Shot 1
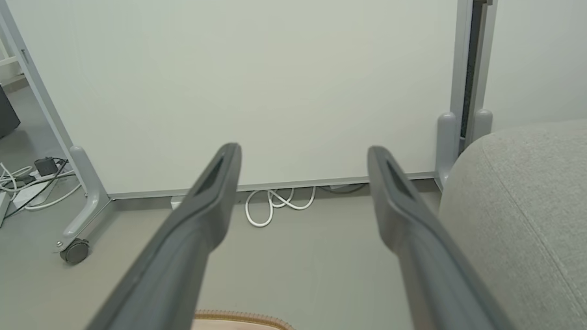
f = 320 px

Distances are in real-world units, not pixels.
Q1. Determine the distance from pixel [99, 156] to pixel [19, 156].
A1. 1.041 m

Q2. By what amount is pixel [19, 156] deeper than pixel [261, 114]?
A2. 0.792 m

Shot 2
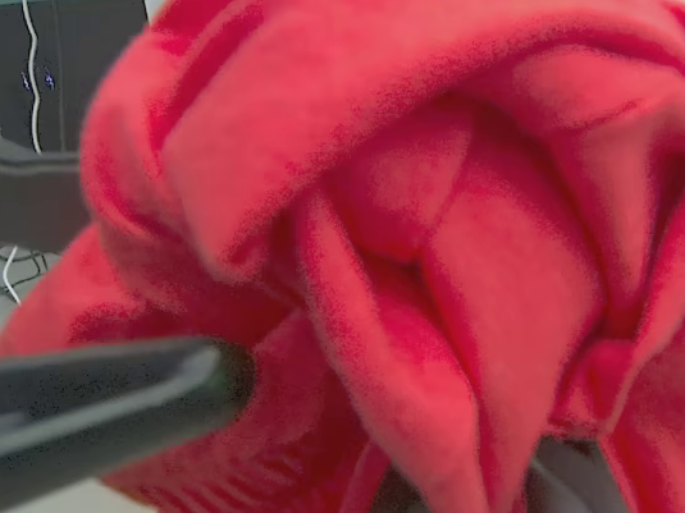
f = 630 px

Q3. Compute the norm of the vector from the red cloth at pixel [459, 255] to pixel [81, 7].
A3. 1.960 m

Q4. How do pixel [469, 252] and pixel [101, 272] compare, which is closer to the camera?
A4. pixel [469, 252]

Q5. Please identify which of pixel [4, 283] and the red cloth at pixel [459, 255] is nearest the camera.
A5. the red cloth at pixel [459, 255]

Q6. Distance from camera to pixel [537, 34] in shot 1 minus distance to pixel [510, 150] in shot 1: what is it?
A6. 0.211 m

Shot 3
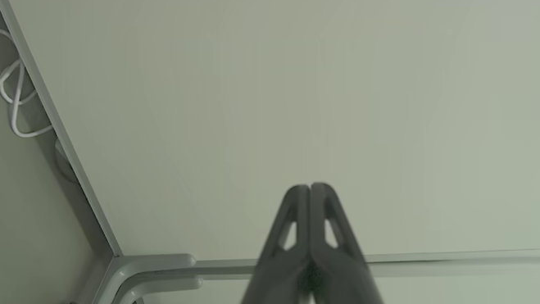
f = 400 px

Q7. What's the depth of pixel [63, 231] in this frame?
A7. 0.882 m

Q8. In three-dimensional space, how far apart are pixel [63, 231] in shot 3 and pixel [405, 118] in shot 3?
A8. 0.729 m

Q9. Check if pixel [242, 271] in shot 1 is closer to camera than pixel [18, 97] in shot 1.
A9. yep

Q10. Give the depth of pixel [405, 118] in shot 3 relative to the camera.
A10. 0.702 m

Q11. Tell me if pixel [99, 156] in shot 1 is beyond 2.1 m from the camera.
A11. nope

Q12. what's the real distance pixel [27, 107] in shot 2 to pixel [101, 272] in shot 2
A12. 1.842 m

